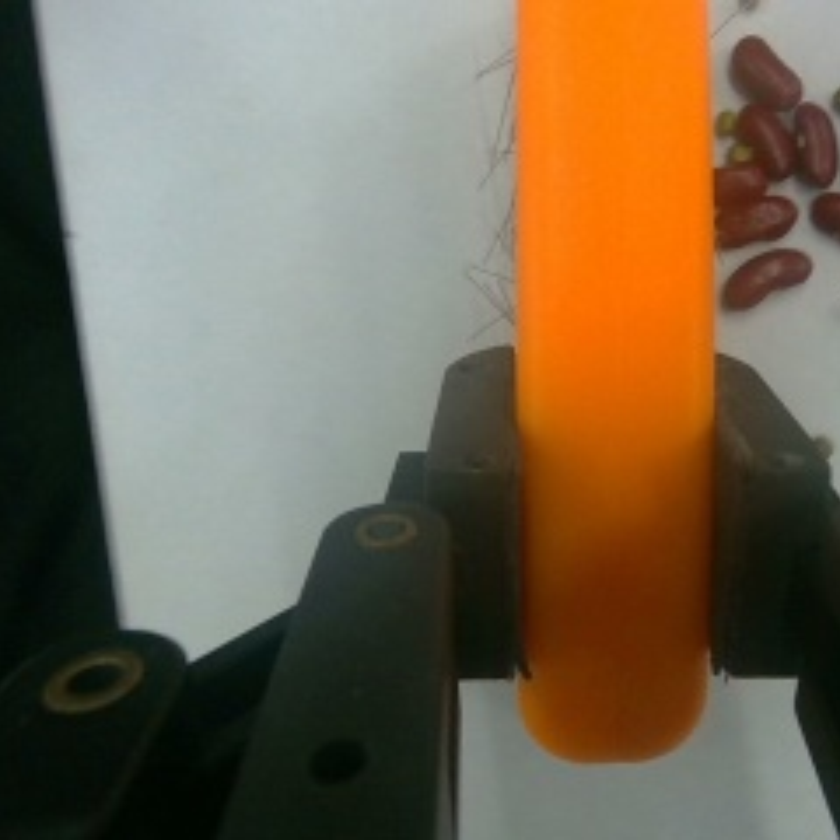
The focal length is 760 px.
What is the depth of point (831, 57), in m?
0.145
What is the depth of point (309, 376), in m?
0.170
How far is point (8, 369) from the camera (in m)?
0.288
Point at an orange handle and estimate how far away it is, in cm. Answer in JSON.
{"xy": [614, 54], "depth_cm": 8.1}
